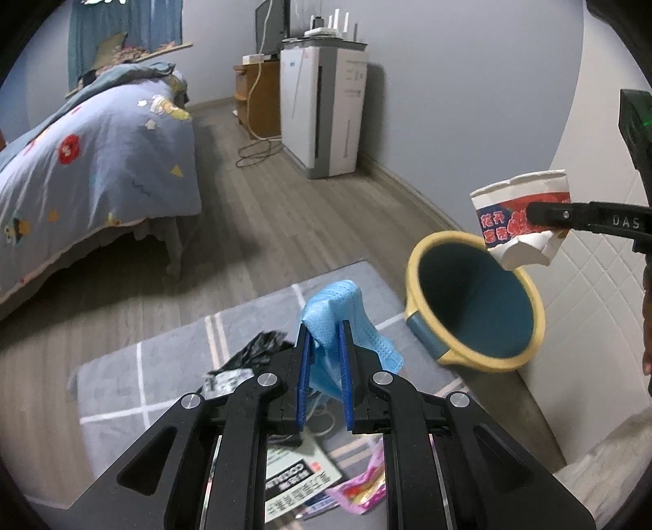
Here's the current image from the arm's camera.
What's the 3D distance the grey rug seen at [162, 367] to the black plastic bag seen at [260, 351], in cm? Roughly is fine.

Estimated: 15 cm.

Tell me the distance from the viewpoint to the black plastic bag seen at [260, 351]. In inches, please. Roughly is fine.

Approximately 10 in.

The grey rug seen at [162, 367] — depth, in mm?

Close to 255 mm.

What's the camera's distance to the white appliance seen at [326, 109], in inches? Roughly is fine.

Its depth is about 32 in.

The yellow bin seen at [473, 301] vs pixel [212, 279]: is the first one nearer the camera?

yes

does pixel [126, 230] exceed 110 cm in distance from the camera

no

